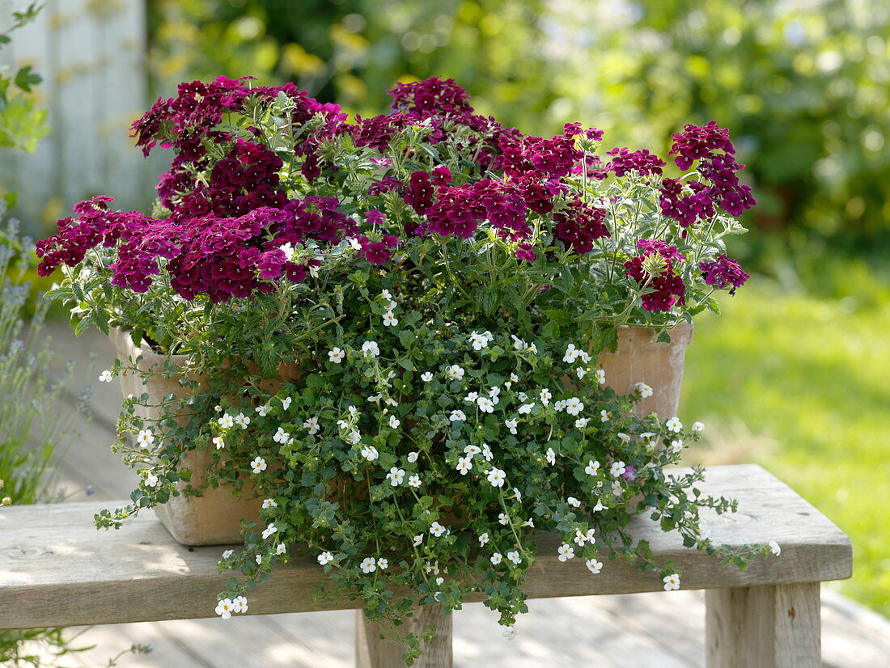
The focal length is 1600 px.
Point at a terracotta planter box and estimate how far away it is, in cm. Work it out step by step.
Location: (184, 509)
Opposite edges: (117, 329), (224, 544)
Apparent size = √((224 − 117)² + (544 − 329)²) = 240 px
Actual size ≈ 20.0 cm
Distance = focal length × actual size / apparent size = 1600 × 20.0 / 240 = 133.3 cm
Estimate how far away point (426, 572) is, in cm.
127.5
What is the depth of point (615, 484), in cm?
130.9
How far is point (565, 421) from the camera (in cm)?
130.2
